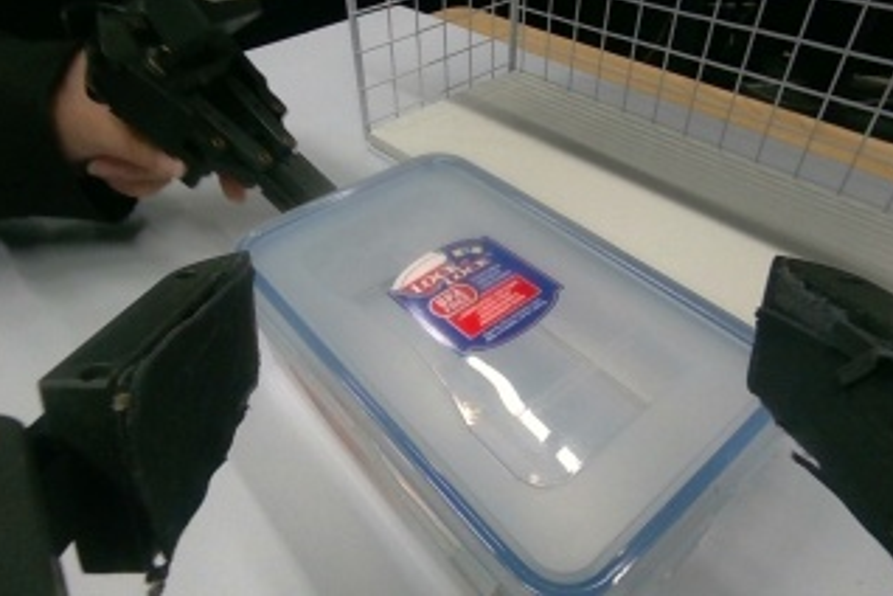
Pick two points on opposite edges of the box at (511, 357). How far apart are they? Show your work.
Actual size ≈ 19.1 cm
Opposite edges: (345, 191), (693, 539)
Size in the image = √((693 − 345)² + (539 − 191)²) = 492 px
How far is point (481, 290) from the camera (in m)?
0.230
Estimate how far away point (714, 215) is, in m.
0.357
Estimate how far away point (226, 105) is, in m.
0.301
